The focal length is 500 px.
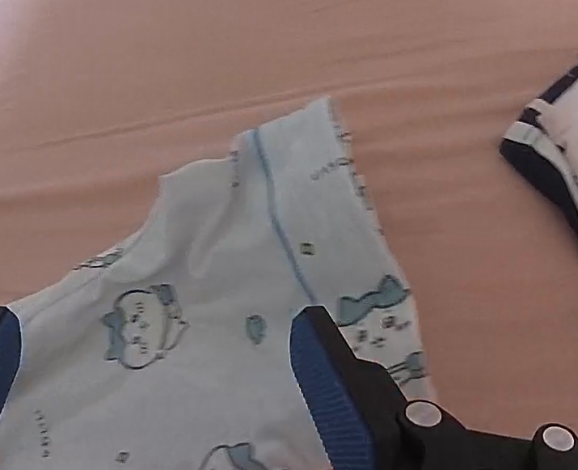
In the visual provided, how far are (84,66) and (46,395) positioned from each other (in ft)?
0.727

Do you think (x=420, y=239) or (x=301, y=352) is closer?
(x=301, y=352)

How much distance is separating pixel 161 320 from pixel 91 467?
2.67 inches

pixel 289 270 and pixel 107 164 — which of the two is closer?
pixel 289 270

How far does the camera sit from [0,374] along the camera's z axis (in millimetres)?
91

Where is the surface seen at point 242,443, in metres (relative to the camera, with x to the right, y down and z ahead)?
(-0.014, 0.077, 0.171)

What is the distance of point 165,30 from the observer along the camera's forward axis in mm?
298

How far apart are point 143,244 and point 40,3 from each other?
0.956 ft

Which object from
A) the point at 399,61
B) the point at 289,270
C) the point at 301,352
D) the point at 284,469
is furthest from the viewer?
the point at 399,61

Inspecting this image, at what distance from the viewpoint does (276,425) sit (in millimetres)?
172

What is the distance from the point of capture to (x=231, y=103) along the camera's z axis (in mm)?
257

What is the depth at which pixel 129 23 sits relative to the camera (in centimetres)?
31.0

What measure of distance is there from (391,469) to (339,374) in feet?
0.079

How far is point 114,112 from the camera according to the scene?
10.81 inches

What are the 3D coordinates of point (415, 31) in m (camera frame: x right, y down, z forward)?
(0.074, -0.107, 0.250)

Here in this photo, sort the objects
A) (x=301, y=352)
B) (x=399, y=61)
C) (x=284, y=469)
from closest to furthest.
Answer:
(x=301, y=352)
(x=284, y=469)
(x=399, y=61)

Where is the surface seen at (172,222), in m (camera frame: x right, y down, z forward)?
(-0.050, -0.005, 0.210)

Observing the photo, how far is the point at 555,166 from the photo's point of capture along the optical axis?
0.626ft

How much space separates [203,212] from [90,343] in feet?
0.246

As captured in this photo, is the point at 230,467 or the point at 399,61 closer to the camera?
the point at 230,467

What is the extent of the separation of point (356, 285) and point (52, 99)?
0.240 metres

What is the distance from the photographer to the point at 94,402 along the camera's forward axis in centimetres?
18.6

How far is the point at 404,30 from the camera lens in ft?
0.828
